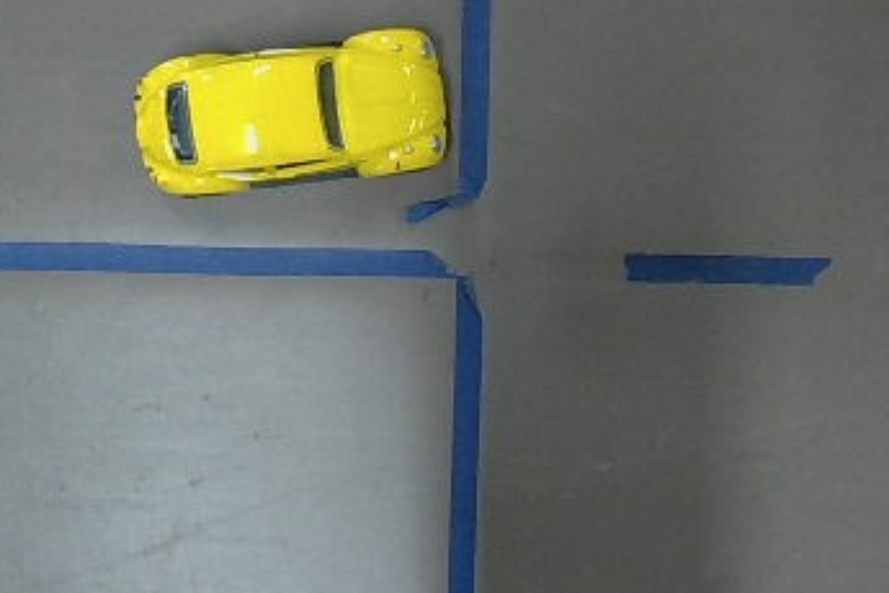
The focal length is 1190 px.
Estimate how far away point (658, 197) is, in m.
0.430
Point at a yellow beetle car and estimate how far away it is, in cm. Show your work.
Location: (359, 106)
Edge pixels: (137, 136), (441, 94)
Apparent size = sqrt((441 - 137)^2 + (136 - 94)^2) = 307 px
Physical size: about 10.4 cm
Distance = focal length * physical size / apparent size = 1190 * 10.4 / 307 = 40.3 cm
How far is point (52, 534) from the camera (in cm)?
45.1
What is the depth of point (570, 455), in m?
0.446
